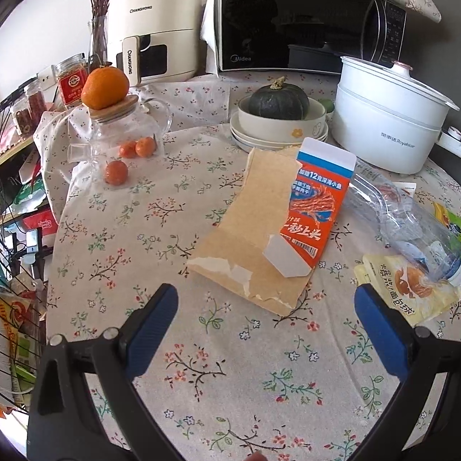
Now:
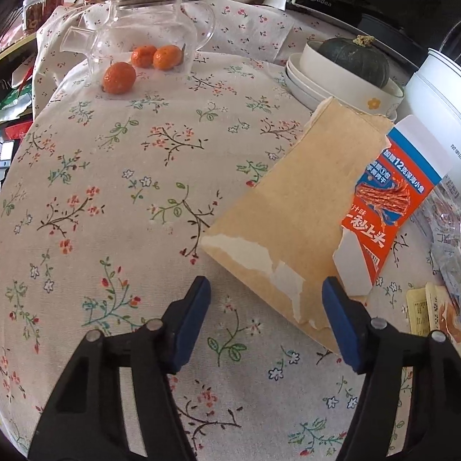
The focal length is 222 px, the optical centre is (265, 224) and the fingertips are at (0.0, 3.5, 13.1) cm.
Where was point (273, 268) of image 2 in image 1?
[230, 269]
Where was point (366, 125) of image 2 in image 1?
[283, 158]
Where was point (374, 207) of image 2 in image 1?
[307, 213]
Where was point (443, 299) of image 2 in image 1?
[399, 265]
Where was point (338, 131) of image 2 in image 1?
[266, 169]
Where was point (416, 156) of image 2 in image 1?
[325, 164]
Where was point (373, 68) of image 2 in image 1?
[289, 105]
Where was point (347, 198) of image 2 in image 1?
[284, 214]
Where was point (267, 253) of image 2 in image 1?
[226, 261]
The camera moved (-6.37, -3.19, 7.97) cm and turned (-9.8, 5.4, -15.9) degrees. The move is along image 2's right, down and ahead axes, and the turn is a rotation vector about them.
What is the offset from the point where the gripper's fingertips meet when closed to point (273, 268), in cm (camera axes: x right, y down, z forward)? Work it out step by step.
Same point in image 1: (230, 269)
Lens distortion: small
Without the rotation = (230, 269) rotated by (9.8, -5.4, 15.9) degrees = (203, 217)
Shift in x = 203 - 273 = -70 px
Pixels from centre = 203 - 265 = -62 px
Depth = (focal length · move right - pixels from centre · move ahead) / shift = (222 · (-6.37) - (-62) · 7.97) / (-70) = (-1414.14 - (-494.14)) / (-70) = -920 / (-70) = 13.1 cm
Right of the camera = (x - centre x) · depth / focal length = (273 - 265) · 13.1 / 222 = 0.5 cm
Down from the camera = (y - centre y) · depth / focal length = (268 - 224) · 13.1 / 222 = 2.6 cm
Offset = (right, down, depth) - fingertips = (0.5, 2.6, 13.1) - (0.0, 3.5, 13.1) = (0.5, -0.9, 0.0) cm
Between the fingers? yes
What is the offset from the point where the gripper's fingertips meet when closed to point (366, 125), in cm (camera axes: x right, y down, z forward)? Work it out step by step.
Same point in image 1: (283, 158)
Lens distortion: too large to triangulate
Depth ≈ 16.2 cm
Right of the camera ≈ 8.6 cm
Down from the camera ≈ -8.5 cm
Offset = (right, down, depth) - fingertips = (8.6, -8.5, 16.2) - (0.0, 3.5, 13.1) = (8.6, -12.0, 3.1) cm
Between the fingers? no
